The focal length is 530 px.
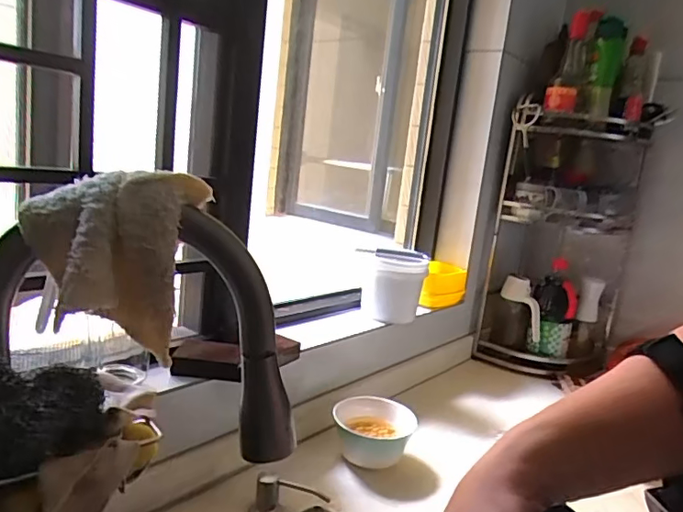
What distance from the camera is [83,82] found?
58.2cm

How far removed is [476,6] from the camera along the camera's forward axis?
1.309m

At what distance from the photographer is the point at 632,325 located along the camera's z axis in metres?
1.348

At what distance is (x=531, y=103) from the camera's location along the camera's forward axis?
3.819 feet

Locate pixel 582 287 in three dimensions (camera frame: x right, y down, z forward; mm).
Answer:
(580, 76, 1251)

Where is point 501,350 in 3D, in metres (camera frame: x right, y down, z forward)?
(0.390, 0.229, 1.273)

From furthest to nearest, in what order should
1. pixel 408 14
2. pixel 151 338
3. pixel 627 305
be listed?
pixel 408 14 > pixel 627 305 > pixel 151 338

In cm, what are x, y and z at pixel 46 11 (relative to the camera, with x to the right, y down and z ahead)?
(-44.7, -37.1, 82.9)

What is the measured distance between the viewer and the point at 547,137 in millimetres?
1204

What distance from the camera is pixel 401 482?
775mm

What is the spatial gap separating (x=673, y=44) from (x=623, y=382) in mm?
1136

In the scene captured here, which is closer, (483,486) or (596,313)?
(483,486)

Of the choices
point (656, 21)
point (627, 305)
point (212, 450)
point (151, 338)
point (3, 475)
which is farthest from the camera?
point (627, 305)

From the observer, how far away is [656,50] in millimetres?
1146

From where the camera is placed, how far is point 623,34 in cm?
113.9

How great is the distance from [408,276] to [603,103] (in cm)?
57.0

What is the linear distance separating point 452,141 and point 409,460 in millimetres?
927

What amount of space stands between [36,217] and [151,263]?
0.080 meters

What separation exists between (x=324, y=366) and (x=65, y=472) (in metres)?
0.691

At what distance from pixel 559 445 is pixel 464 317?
0.956m

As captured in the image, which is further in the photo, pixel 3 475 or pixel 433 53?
pixel 433 53

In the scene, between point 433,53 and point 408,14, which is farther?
point 408,14

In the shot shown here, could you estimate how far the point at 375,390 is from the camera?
0.979m
